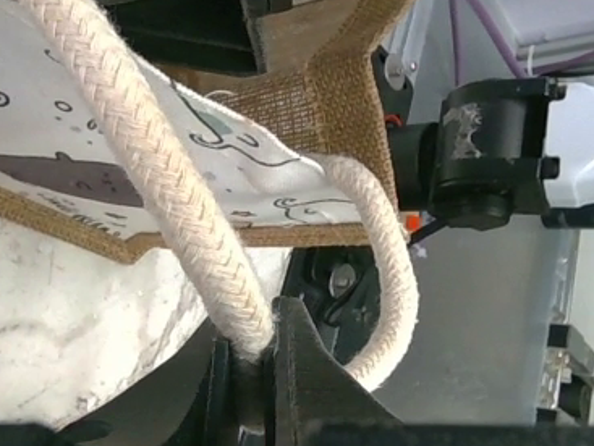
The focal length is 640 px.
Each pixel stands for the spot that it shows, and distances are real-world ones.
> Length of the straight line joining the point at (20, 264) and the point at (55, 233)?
2.0 cm
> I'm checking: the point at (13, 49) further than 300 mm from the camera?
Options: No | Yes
No
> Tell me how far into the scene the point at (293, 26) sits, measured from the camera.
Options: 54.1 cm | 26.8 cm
26.8 cm
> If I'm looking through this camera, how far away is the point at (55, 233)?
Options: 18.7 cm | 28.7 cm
28.7 cm
